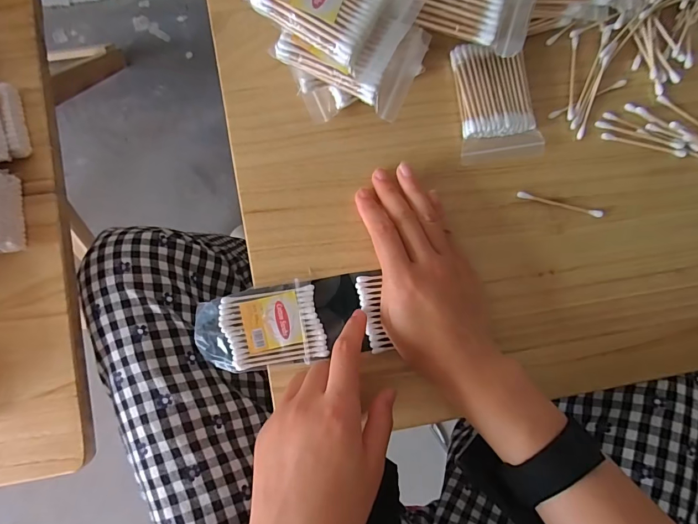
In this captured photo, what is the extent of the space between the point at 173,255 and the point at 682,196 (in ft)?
1.455

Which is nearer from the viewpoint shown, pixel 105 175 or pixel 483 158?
pixel 483 158

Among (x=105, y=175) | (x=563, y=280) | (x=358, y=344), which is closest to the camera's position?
(x=358, y=344)

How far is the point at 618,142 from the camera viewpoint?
1.079 ft

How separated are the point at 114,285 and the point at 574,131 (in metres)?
0.396

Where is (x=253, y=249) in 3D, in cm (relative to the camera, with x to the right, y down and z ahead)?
(-7.6, -1.0, 30.1)

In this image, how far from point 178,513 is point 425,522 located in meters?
0.209

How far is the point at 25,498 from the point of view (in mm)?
765

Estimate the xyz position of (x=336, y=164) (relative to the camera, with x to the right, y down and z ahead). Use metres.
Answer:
(-0.011, -0.078, 0.309)

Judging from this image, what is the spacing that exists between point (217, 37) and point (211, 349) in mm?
246

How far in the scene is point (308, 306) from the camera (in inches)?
11.59

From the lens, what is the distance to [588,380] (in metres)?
0.316

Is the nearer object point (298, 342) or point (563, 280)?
point (298, 342)

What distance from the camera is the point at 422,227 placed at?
0.925ft

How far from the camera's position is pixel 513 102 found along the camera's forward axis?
0.309 meters

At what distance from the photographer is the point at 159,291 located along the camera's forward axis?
1.011 ft

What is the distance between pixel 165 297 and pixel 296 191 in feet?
0.452

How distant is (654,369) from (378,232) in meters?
0.265

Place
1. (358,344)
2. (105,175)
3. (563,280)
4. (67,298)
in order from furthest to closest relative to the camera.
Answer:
1. (105,175)
2. (563,280)
3. (67,298)
4. (358,344)

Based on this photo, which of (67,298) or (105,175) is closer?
(67,298)

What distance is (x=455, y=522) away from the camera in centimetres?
32.2

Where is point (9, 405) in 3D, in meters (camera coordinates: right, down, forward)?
(-0.258, 0.109, 0.281)

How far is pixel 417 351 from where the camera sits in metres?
0.269
